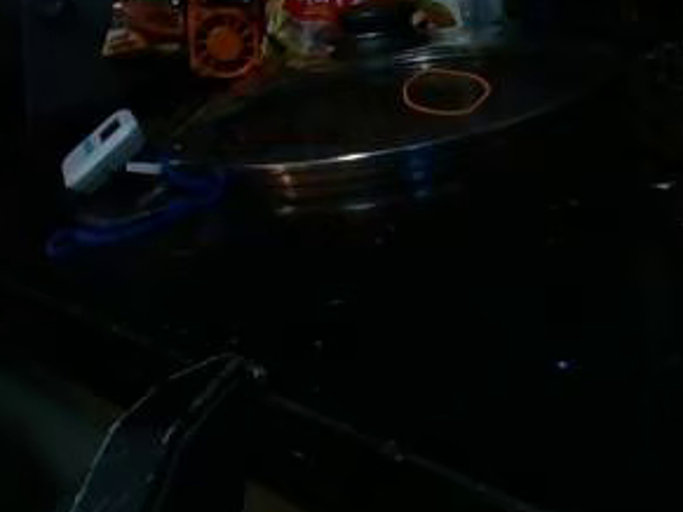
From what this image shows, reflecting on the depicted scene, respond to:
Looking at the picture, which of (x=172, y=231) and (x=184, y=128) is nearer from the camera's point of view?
(x=172, y=231)

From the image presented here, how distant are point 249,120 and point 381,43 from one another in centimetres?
9.0

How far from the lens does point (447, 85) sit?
0.500 m

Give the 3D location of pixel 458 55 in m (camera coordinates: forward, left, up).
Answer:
(0.563, -0.070, 0.119)

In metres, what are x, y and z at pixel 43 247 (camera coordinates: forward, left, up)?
(0.474, 0.139, 0.004)

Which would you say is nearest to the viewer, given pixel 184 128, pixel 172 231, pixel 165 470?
pixel 165 470

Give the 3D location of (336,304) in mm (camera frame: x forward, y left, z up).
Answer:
(340, 1, -17)

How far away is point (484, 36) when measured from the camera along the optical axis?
64.3cm

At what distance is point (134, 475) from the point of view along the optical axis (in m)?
0.081

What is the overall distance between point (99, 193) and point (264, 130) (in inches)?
3.76

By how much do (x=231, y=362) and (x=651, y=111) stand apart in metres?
0.343

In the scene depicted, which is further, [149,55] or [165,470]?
[149,55]

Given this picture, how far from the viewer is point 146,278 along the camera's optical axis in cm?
40.9

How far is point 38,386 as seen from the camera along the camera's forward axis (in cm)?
52.9

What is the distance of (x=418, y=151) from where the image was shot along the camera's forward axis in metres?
0.450

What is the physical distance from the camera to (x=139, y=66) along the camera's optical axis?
79.0cm

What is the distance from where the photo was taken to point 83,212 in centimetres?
51.1

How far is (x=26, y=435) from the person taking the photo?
585 millimetres

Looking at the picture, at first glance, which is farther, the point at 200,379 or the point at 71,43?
the point at 71,43

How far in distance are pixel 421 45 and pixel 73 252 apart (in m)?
0.237

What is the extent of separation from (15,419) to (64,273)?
0.640 feet

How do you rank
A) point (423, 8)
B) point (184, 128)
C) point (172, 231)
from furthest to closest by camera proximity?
point (423, 8) → point (184, 128) → point (172, 231)

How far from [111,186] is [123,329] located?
0.196 m
